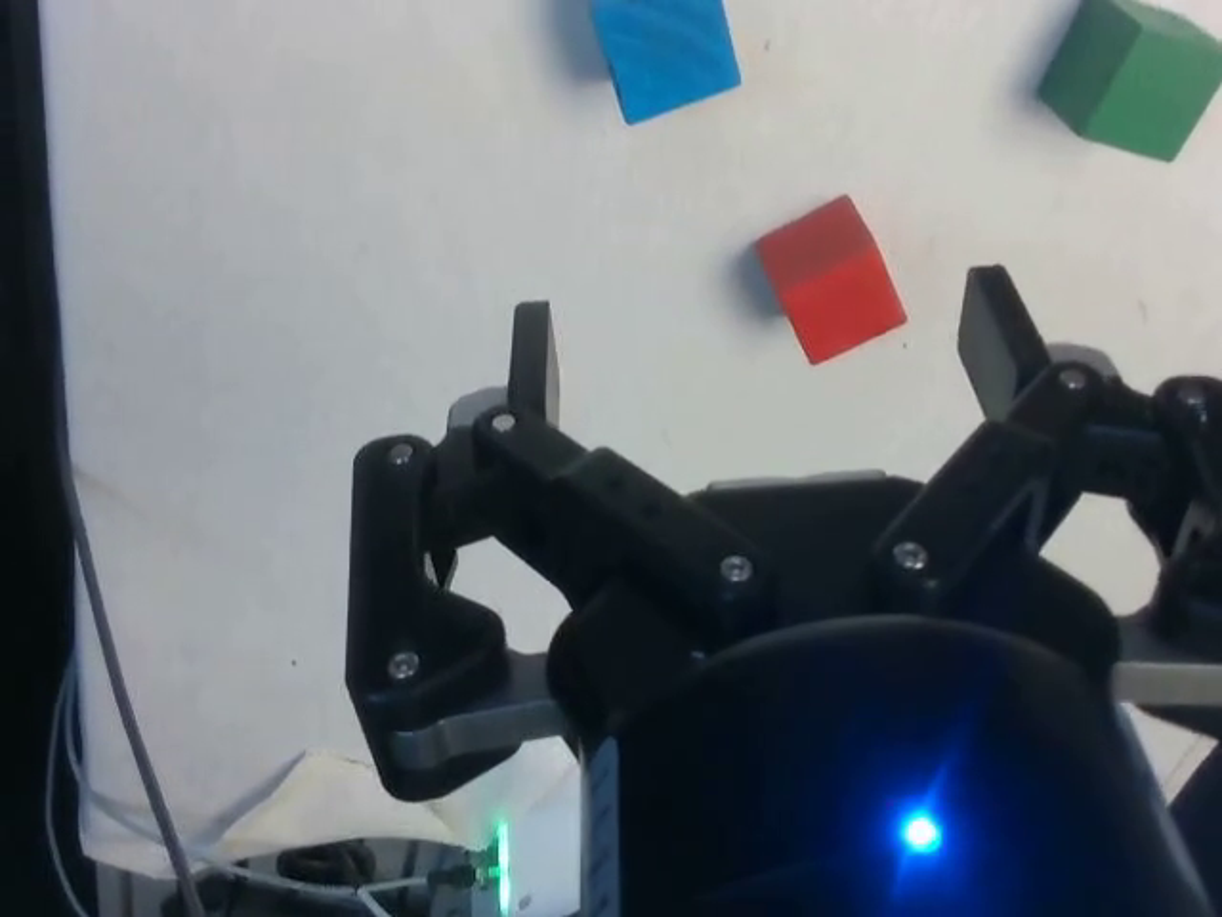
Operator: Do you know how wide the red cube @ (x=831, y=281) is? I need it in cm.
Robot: 5.1 cm.
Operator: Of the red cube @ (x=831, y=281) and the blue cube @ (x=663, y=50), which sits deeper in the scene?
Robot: The red cube.
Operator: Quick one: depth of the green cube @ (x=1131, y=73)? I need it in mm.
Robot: 483 mm.
